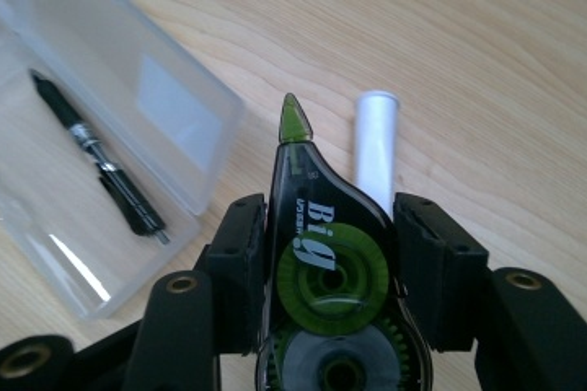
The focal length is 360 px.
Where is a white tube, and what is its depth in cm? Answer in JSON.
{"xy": [377, 101], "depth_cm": 19.6}
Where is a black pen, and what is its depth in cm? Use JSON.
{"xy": [147, 224], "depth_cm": 19.3}
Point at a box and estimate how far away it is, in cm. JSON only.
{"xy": [162, 111], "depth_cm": 22.1}
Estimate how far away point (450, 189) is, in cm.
20.7
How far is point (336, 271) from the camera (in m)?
0.089
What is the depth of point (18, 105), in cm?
22.2
